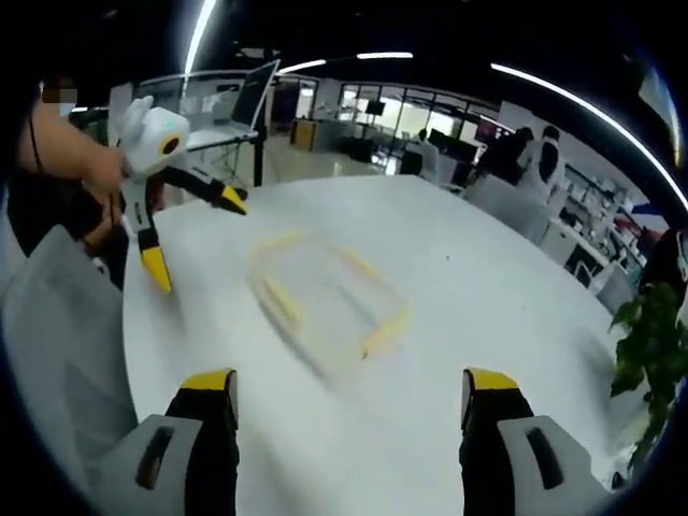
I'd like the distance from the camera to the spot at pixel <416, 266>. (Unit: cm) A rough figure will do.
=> 42 cm
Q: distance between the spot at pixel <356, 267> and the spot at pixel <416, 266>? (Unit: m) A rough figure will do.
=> 0.12 m
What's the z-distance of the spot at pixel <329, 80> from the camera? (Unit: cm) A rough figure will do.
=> 410 cm
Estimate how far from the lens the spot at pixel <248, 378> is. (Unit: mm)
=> 202 mm
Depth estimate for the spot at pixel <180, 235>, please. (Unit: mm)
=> 364 mm
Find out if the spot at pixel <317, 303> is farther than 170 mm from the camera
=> Yep
